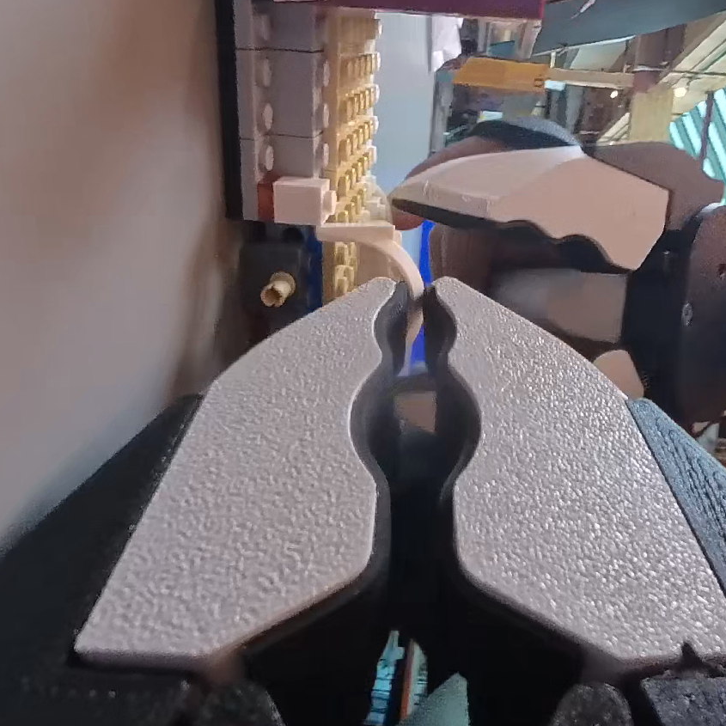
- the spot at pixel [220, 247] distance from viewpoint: 14 centimetres
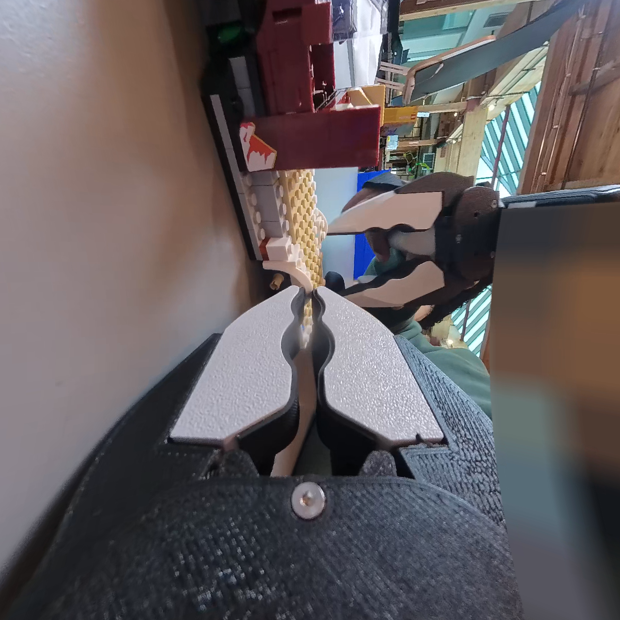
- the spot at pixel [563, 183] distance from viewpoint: 394 centimetres
